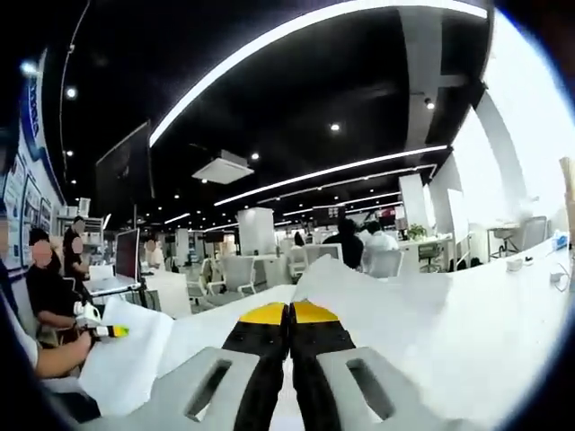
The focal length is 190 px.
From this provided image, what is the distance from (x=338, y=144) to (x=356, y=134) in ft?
1.490

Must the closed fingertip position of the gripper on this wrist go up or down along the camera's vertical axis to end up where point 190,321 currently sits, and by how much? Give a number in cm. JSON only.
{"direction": "down", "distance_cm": 35.5}

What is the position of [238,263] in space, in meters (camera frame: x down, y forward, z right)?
(0.638, 2.546, -0.693)

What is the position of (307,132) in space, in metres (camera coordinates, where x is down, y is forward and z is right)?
(-1.480, 3.016, 0.342)

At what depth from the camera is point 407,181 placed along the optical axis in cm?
476.2

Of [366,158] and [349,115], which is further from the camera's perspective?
[366,158]

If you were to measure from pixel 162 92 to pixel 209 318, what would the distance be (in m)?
2.506

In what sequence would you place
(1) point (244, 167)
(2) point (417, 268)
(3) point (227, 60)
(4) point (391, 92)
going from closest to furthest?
1. (3) point (227, 60)
2. (4) point (391, 92)
3. (2) point (417, 268)
4. (1) point (244, 167)

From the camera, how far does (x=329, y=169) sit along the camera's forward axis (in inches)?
162.82

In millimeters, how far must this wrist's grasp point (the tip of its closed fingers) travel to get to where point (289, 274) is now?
3794

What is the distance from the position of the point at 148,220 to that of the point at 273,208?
13.380 feet

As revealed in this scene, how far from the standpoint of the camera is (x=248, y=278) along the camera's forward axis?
7.708ft

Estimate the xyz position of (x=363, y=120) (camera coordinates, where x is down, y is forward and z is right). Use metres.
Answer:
(-1.620, 2.665, 1.255)

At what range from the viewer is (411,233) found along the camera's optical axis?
2984 millimetres

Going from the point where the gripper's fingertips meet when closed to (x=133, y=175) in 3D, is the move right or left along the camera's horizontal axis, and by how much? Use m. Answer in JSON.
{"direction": "left", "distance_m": 0.703}

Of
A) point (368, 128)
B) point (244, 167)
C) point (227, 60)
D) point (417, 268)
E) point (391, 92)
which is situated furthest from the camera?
point (244, 167)

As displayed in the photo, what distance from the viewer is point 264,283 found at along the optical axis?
372.1cm

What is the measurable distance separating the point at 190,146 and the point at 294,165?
2296 millimetres

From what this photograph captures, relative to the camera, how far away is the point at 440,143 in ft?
9.569

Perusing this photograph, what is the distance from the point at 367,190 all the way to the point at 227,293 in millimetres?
4835

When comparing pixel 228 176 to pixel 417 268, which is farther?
pixel 228 176

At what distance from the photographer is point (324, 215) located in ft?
10.174

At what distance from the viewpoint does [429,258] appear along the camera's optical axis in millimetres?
3095

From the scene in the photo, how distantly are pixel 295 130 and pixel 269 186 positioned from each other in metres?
2.079

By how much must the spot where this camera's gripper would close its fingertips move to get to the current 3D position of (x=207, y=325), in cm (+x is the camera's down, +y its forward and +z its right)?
(34.2, 44.5, -30.6)

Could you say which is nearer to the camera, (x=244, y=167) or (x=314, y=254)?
(x=314, y=254)

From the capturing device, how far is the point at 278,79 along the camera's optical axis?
1838 millimetres
